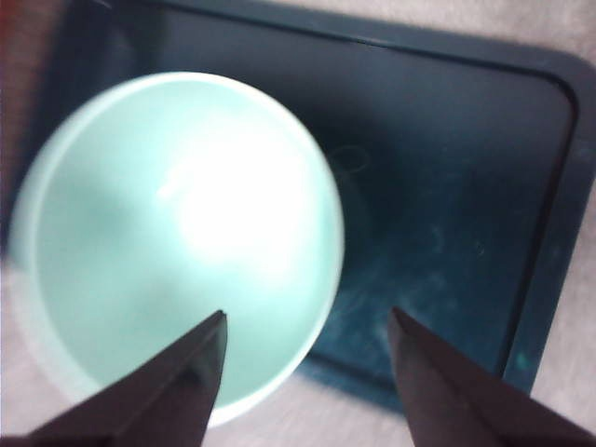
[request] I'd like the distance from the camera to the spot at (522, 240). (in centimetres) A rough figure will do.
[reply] 17
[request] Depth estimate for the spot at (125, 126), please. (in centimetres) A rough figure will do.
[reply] 17
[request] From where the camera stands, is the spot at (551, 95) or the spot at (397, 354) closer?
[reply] spot at (397, 354)
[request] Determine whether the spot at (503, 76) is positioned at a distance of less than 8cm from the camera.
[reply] No
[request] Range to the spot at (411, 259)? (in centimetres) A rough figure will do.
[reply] 18
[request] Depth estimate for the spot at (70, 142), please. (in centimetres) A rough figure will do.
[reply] 16
